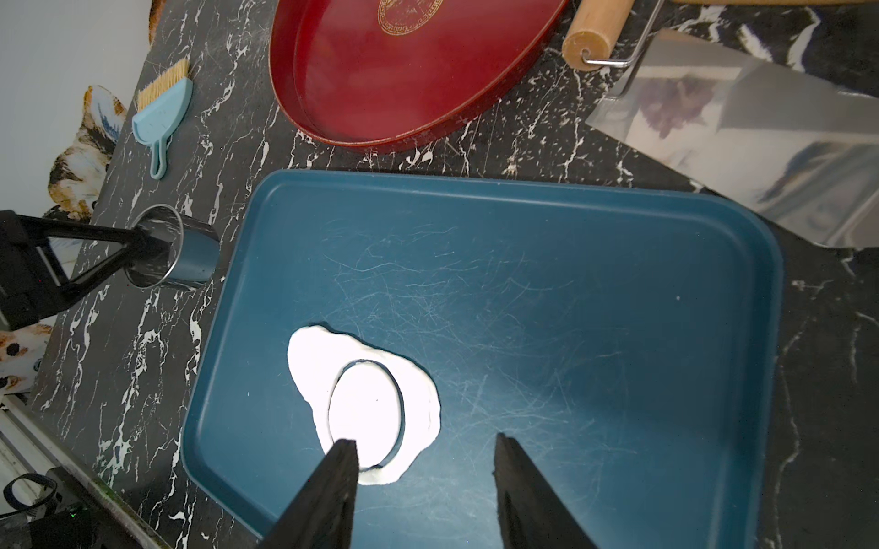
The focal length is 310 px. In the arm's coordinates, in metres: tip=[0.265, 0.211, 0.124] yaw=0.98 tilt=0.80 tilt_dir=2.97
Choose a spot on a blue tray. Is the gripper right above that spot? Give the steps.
Blue tray: pixel (571, 286)
Going straight down, the gripper lands at: (492, 409)
Gap right in the picture ≈ 0.050 m
Gap up in the picture ≈ 0.067 m
Picture right, in the arm's axes = (cos(yaw), sin(yaw)) = (cos(0.98), sin(0.98)) = (0.557, 0.830)
Picture up, in the arm's axes = (-sin(yaw), cos(yaw)) = (-0.830, 0.557)
Move = gap right · picture right + gap up · picture up = 0.050 · (0.557, 0.830) + 0.067 · (-0.830, 0.557) = (-0.028, 0.079) m
New position = tip + move = (0.265, 0.211) + (-0.028, 0.079) = (0.237, 0.290) m
Length of the move = √((-0.028)² + 0.079²) = 0.084 m
Lined up (within 0.02 m)? 0.084 ≥ 0.02, so no
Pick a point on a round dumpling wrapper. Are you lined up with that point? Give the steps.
Round dumpling wrapper: pixel (364, 409)
Going straight down, the gripper lands at: (492, 409)
Gap right in the picture ≈ -0.089 m
Gap up in the picture ≈ -0.004 m
Picture right, in the arm's axes = (cos(yaw), sin(yaw)) = (cos(0.98), sin(0.98)) = (0.557, 0.830)
Picture up, in the arm's axes = (-sin(yaw), cos(yaw)) = (-0.830, 0.557)
Move = gap right · picture right + gap up · picture up = -0.089 · (0.557, 0.830) + (-0.004) · (-0.830, 0.557) = (-0.046, -0.076) m
New position = tip + move = (0.265, 0.211) + (-0.046, -0.076) = (0.219, 0.135) m
Length of the move = √((-0.046)² + (-0.076)²) = 0.089 m
Lined up (within 0.02 m)? 0.089 ≥ 0.02, so no
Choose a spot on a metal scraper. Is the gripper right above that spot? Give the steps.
Metal scraper: pixel (742, 133)
Going straight down, the gripper lands at: (492, 409)
Gap right in the picture ≈ 0.144 m
Gap up in the picture ≈ 0.142 m
Picture right, in the arm's axes = (cos(yaw), sin(yaw)) = (cos(0.98), sin(0.98)) = (0.557, 0.830)
Picture up, in the arm's axes = (-sin(yaw), cos(yaw)) = (-0.830, 0.557)
Move = gap right · picture right + gap up · picture up = 0.144 · (0.557, 0.830) + 0.142 · (-0.830, 0.557) = (-0.038, 0.199) m
New position = tip + move = (0.265, 0.211) + (-0.038, 0.199) = (0.227, 0.410) m
Length of the move = √((-0.038)² + 0.199²) = 0.203 m
Lined up (within 0.02 m)? 0.203 ≥ 0.02, so no
